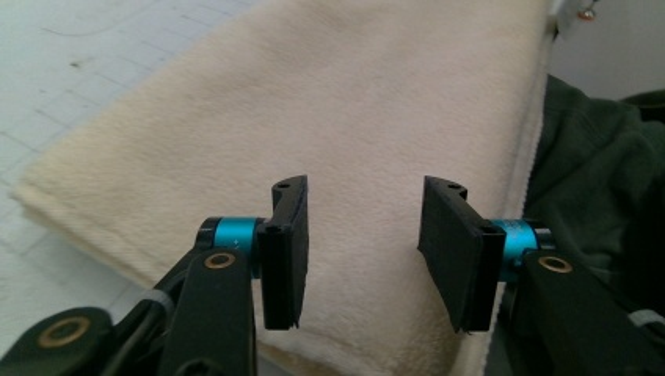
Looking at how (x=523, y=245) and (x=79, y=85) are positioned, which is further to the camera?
(x=79, y=85)

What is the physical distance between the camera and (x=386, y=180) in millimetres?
170

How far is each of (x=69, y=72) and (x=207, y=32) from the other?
9.0 cm

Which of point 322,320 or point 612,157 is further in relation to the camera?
point 612,157

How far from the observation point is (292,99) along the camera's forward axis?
0.661ft

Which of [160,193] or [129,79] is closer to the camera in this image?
[160,193]

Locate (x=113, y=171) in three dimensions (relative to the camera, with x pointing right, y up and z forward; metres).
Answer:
(-0.102, 0.008, 0.157)

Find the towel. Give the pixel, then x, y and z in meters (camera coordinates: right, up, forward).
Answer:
(314, 101), at (-0.011, 0.052, 0.203)

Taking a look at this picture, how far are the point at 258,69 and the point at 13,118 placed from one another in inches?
5.35

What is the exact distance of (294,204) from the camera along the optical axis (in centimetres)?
8.5

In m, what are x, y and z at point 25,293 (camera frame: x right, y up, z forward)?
(-0.120, -0.041, 0.132)

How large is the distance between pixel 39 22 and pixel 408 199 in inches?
11.10

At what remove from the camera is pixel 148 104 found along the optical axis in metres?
0.183

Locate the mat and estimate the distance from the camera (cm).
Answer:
(71, 54), 22.0 cm

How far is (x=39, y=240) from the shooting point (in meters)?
0.145

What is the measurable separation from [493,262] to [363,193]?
0.312 ft

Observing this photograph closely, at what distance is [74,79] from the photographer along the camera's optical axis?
207 millimetres

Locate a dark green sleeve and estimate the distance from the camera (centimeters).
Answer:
(596, 171), 26.5 centimeters

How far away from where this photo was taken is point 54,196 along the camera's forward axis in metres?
0.136

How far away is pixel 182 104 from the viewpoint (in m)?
0.188
